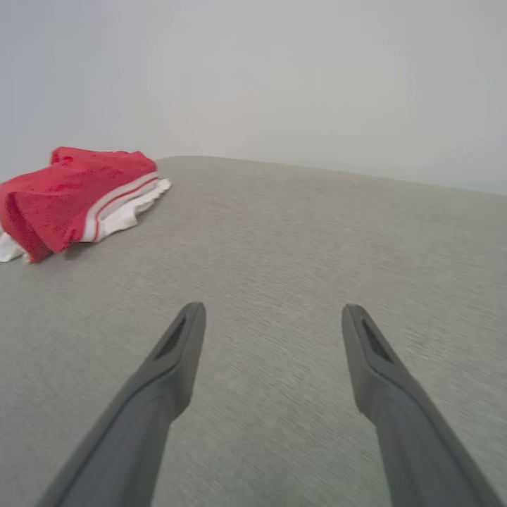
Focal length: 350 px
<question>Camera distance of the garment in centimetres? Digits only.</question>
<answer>35</answer>
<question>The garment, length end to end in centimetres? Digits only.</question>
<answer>18</answer>
